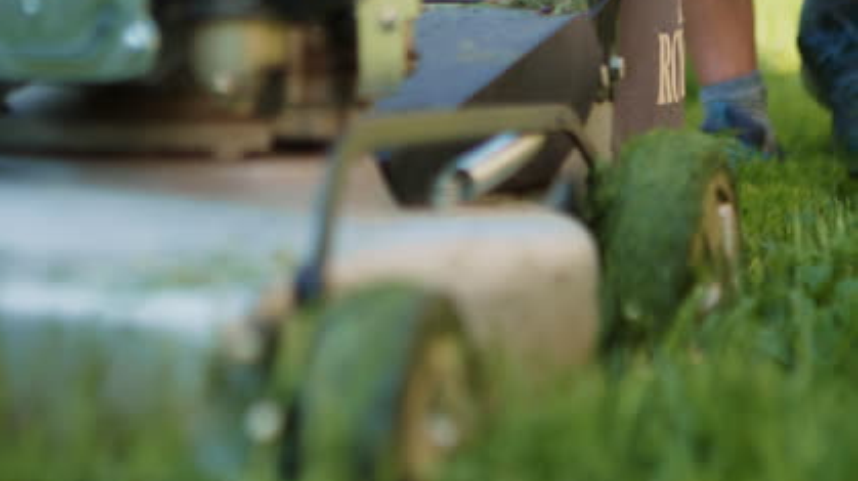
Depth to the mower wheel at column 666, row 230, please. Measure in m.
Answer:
It's about 2.19 m away.
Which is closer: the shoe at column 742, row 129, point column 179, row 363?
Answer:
point column 179, row 363
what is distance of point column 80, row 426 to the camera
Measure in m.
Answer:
That's 1.82 m.
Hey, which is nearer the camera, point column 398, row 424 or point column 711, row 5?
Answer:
Should be point column 398, row 424.
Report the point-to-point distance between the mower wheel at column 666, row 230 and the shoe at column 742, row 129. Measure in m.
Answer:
It's about 1.33 m.
